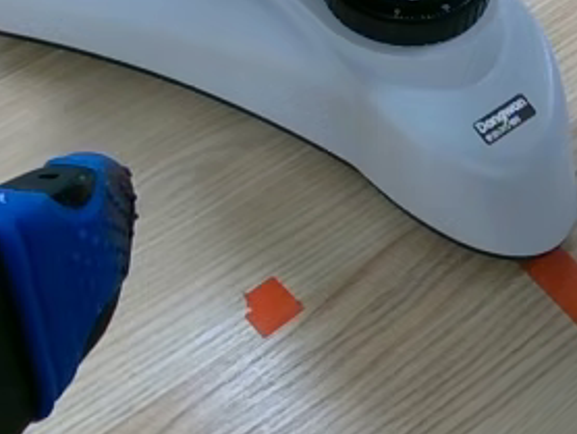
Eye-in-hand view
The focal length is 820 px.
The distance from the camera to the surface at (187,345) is 31.5 cm.
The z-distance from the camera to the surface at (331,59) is 30.1 cm.
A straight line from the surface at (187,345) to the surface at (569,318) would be 14.8 cm long.
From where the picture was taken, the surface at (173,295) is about 32.6 cm away.
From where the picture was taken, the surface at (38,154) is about 36.4 cm away.
